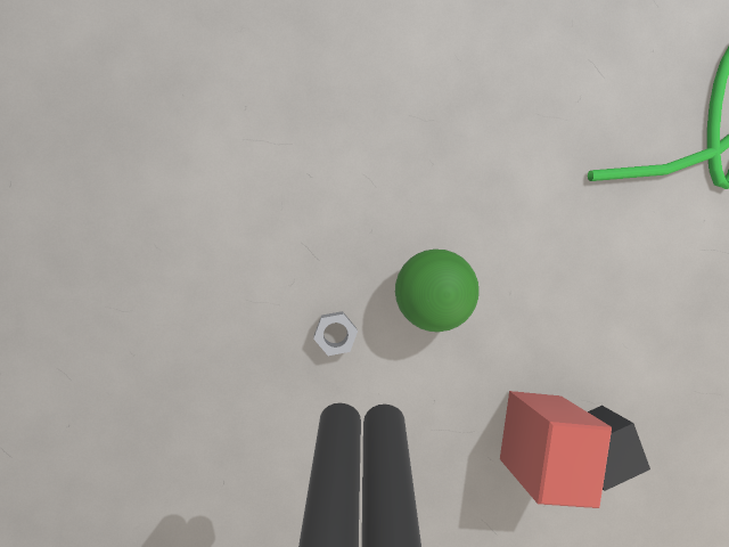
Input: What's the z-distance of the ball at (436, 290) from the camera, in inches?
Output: Maybe 8.1 inches.
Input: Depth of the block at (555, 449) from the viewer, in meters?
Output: Roughly 0.208 meters from the viewpoint.
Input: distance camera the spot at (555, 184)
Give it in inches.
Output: Around 9.8 inches.
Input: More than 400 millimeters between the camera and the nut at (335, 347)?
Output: No.
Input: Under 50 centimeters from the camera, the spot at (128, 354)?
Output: Yes.
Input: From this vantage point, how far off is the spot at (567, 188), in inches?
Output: 9.8 inches from the camera.
